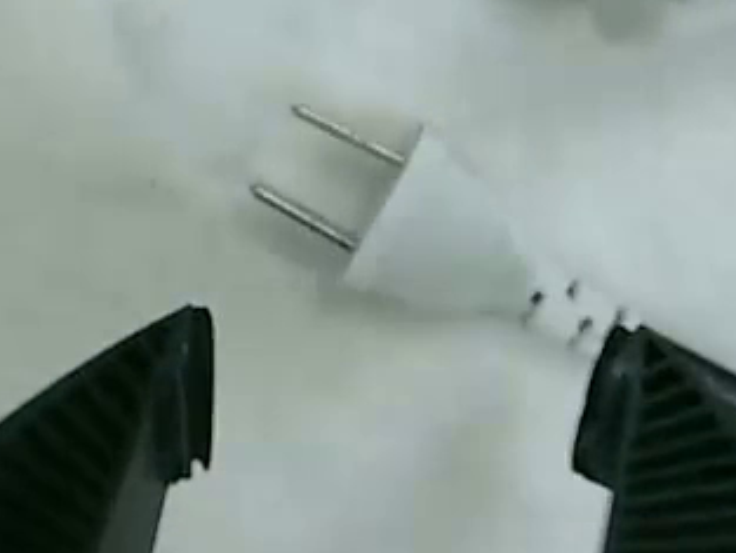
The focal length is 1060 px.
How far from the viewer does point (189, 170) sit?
148mm

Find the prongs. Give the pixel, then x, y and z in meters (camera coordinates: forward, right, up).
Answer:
(309, 220), at (0.149, -0.008, 0.008)

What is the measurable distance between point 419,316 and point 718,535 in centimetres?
6.3

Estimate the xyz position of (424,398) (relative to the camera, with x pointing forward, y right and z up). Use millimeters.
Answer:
(155, 8, -18)

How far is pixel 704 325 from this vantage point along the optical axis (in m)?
0.152

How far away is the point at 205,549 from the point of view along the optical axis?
0.533 ft

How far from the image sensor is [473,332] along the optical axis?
0.501 feet

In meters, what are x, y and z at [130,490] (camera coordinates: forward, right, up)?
(0.105, -0.024, -0.021)

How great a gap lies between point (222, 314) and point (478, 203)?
4.0 centimetres

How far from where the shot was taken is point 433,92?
0.144 m

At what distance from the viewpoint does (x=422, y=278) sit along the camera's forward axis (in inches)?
5.90

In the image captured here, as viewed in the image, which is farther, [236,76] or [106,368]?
[236,76]

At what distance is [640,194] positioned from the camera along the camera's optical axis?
0.483 feet

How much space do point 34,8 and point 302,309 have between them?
0.185 feet

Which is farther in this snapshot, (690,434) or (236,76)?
(236,76)

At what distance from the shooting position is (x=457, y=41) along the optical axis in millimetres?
142

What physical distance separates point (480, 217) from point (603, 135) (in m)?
0.020
